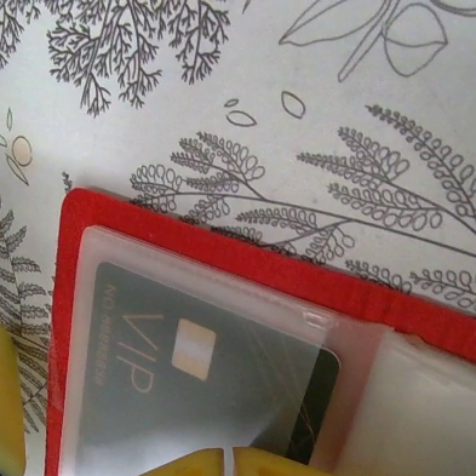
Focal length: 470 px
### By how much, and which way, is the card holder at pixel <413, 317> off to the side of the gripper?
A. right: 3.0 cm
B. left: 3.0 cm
A

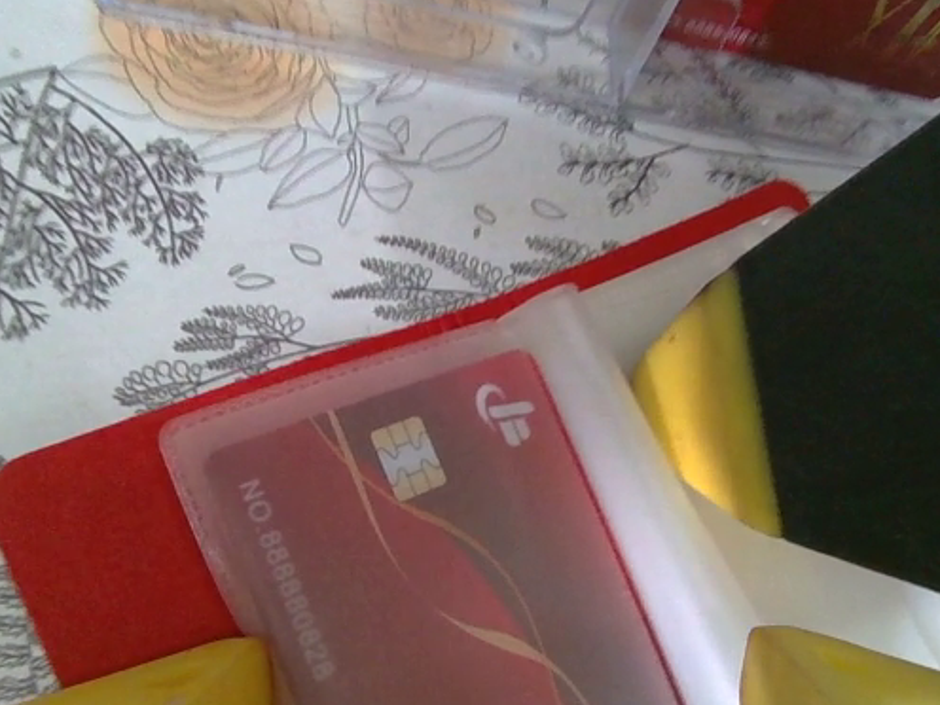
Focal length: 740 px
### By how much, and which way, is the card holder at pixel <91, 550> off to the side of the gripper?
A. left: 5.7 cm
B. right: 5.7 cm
A

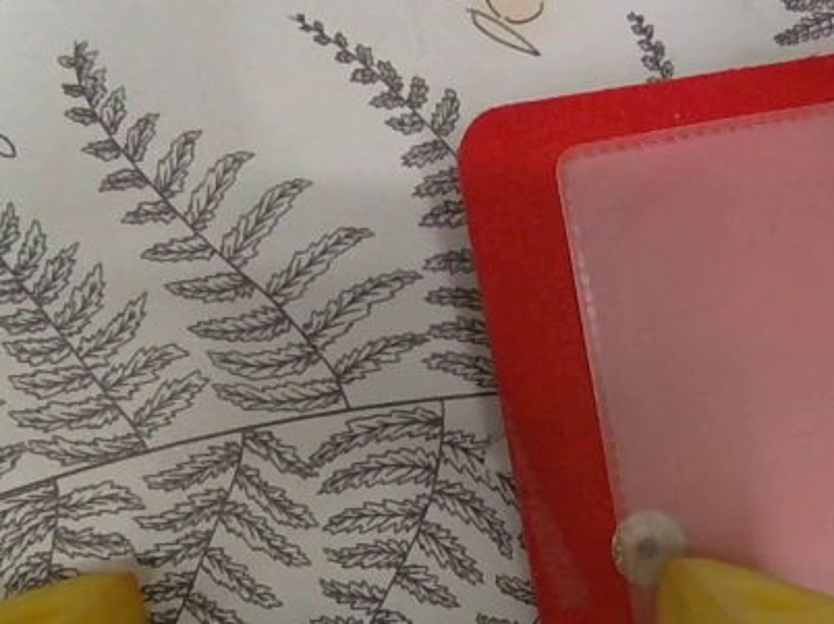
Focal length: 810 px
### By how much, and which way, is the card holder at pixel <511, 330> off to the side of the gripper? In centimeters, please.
right: 1.3 cm

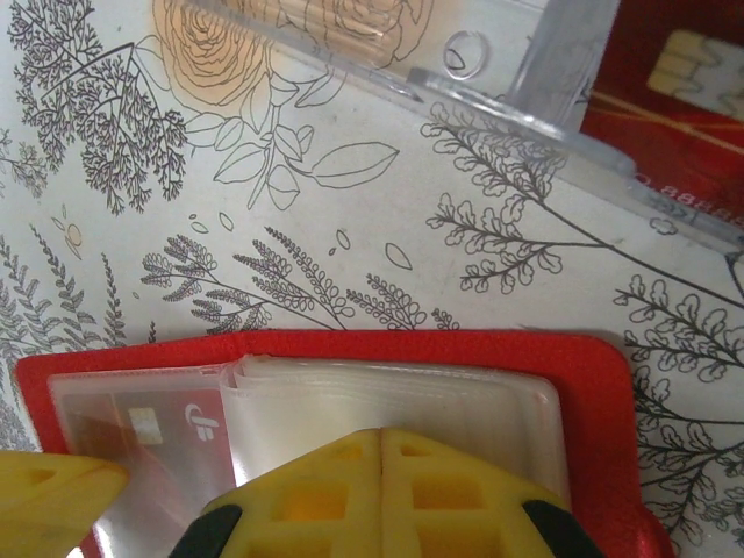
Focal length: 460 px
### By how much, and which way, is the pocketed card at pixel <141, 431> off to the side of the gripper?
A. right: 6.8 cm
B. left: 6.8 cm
B

